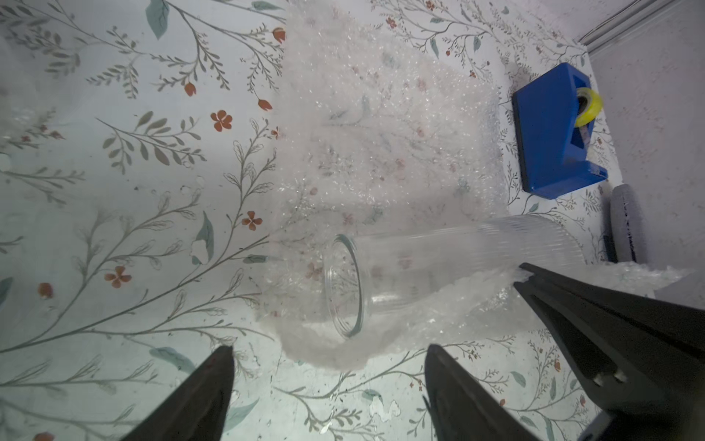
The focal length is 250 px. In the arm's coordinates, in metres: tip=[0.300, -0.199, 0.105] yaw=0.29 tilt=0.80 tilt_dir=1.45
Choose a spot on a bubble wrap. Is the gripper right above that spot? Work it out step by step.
Bubble wrap: pixel (381, 114)
Where the gripper would land: (287, 323)
Error right in the picture ≈ 0.090 m
Error up in the picture ≈ 0.188 m
Picture right, in the arm's axes = (cos(yaw), sin(yaw)) = (cos(0.29), sin(0.29)) = (0.958, 0.286)
Picture up, in the arm's axes = (-sin(yaw), cos(yaw)) = (-0.286, 0.958)
Move = error right × picture right + error up × picture up = 0.090 × (0.958, 0.286) + 0.188 × (-0.286, 0.958) = (0.032, 0.206) m
Target = tip + move = (0.300, -0.199) + (0.032, 0.206) = (0.332, 0.007) m
Distance to move = √(0.032² + 0.206²) = 0.208 m
Lined up (within 0.02 m)? 0.208 ≥ 0.02, so no
